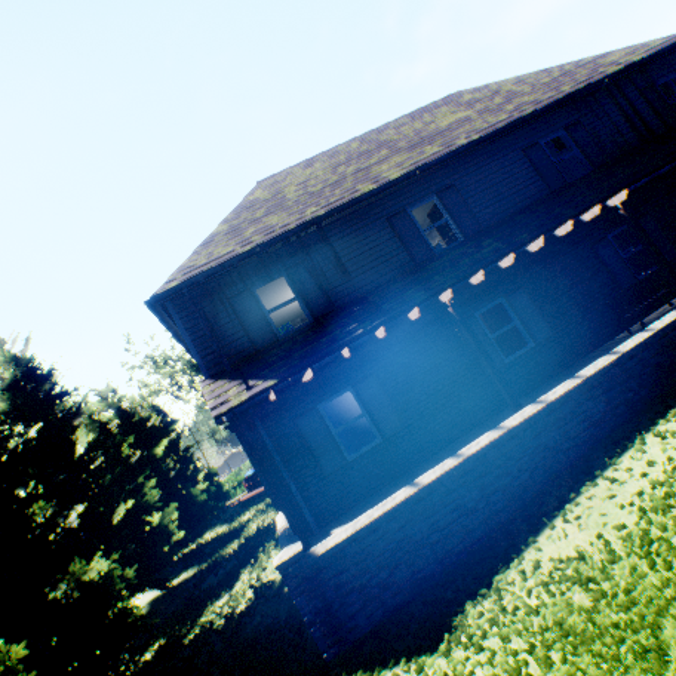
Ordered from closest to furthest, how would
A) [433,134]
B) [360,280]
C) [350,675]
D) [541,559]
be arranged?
[541,559] < [350,675] < [360,280] < [433,134]

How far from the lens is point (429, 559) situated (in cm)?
681

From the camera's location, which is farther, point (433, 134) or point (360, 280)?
point (433, 134)

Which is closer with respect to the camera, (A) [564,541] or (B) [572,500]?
(A) [564,541]

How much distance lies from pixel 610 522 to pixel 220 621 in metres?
8.98

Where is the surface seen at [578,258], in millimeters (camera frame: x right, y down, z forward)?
(7014, -2343, 14047)

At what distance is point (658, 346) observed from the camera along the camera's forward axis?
8046 mm

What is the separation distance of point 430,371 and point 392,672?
774cm

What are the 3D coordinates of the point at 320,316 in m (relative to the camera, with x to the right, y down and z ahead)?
(-0.46, -0.59, 12.51)

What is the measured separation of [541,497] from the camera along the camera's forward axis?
7056mm

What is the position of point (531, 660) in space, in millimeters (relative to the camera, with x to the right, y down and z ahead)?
(1813, 3023, 4650)

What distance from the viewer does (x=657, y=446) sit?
6.50 m

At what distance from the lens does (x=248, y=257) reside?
40.0 feet

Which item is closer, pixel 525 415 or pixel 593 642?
pixel 593 642

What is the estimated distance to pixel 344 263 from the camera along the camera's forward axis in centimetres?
1296

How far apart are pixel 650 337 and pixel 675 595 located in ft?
16.4

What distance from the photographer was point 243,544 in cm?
1613

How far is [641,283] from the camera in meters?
14.2

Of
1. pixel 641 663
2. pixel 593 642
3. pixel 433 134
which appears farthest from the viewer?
pixel 433 134

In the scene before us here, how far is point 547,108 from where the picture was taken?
47.7 feet

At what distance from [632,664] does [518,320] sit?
407 inches

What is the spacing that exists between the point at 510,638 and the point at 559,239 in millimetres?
8091

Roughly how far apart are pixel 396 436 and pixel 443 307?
4049 mm
